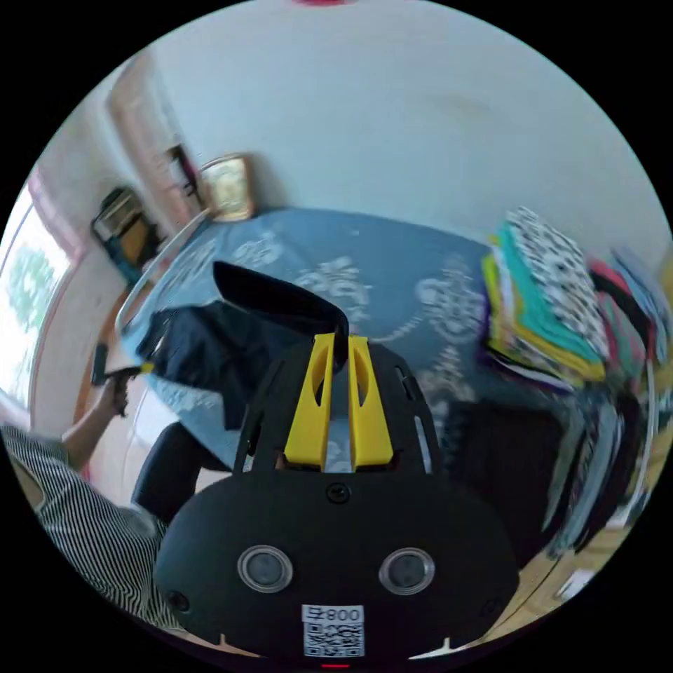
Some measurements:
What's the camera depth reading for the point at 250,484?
45 mm
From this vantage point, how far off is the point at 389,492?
44 mm
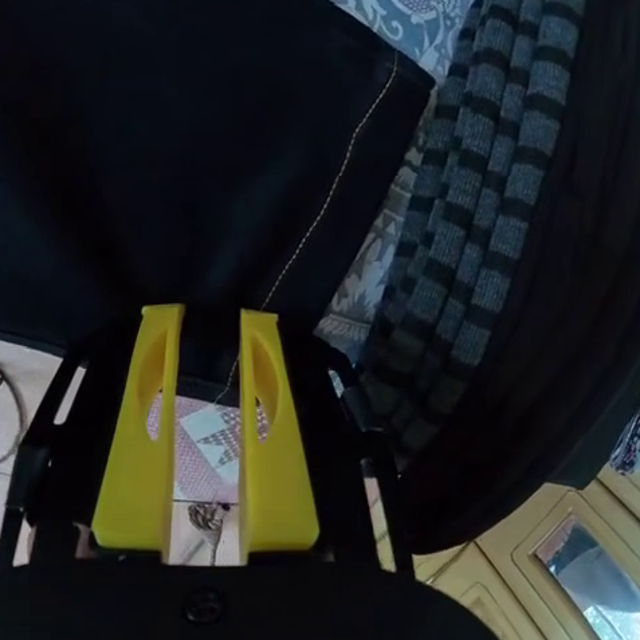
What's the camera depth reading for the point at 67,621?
34 mm
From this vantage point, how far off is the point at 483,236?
205 mm
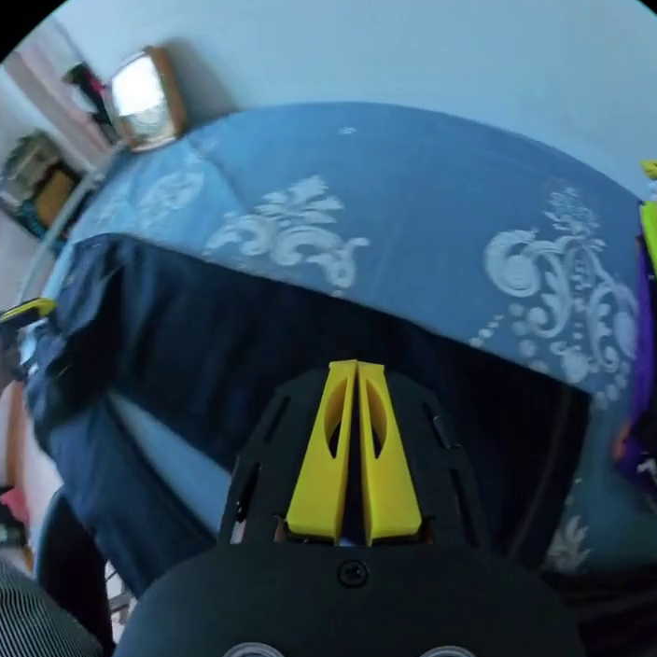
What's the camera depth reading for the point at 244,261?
348 mm
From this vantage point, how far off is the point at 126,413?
311 mm
